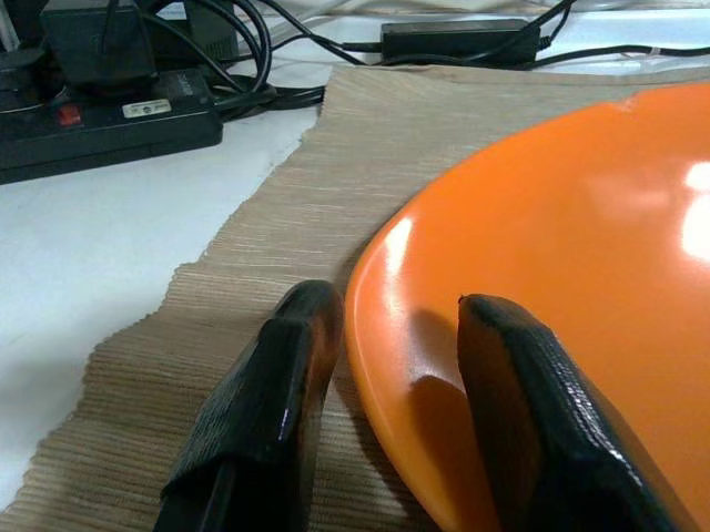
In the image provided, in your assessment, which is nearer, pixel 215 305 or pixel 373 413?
pixel 373 413

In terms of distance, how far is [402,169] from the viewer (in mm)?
228

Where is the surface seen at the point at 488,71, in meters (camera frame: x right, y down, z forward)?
(0.106, -0.159, 0.361)

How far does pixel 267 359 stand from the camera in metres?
0.069

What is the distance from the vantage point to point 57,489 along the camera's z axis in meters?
0.101

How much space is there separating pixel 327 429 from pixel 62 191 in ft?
0.731

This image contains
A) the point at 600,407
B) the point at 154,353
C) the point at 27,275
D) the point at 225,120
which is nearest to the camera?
the point at 600,407

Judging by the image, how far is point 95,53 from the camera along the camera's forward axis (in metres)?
0.220

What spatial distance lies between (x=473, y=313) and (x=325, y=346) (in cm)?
3.0

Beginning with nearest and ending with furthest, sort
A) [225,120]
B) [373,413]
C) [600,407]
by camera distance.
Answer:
[600,407] < [373,413] < [225,120]

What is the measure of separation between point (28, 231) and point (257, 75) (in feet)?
0.567

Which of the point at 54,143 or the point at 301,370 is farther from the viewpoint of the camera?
the point at 54,143

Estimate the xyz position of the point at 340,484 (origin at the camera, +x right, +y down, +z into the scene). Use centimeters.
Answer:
(-0.4, 4.3, 8.8)

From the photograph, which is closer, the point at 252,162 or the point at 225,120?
the point at 252,162

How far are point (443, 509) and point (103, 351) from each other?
11.1 centimetres

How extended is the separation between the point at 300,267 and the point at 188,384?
59 mm

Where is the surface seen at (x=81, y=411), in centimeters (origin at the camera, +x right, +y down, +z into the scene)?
(-7.3, 3.9, 11.8)

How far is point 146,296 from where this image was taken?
0.537ft

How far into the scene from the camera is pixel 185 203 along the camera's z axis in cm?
22.3

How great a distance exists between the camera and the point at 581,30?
42.0 cm

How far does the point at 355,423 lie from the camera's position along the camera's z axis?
99 mm

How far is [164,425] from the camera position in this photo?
112 millimetres

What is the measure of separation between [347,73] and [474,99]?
95 mm
